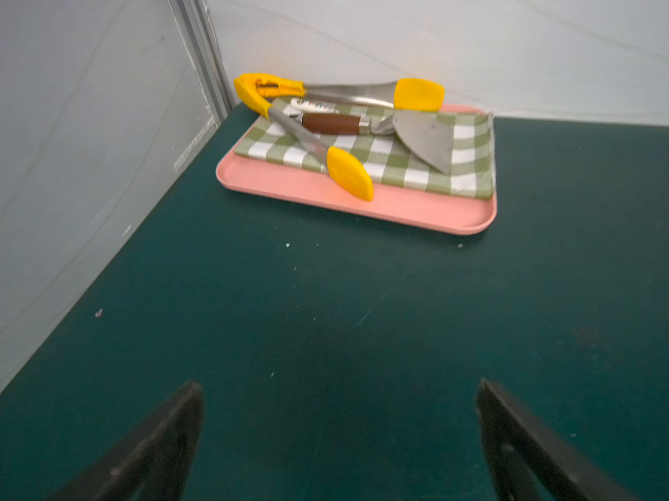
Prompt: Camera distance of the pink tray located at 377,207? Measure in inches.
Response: 10.8

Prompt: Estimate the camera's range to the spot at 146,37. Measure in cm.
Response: 32.8

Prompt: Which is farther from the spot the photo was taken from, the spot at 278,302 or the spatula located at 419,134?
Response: spatula located at 419,134

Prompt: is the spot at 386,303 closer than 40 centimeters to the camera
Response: Yes

